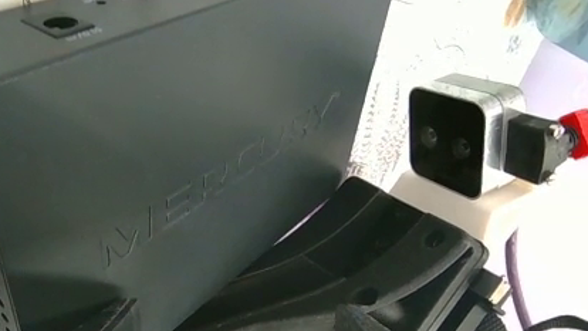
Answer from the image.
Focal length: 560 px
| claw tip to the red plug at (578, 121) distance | 0.15 m |
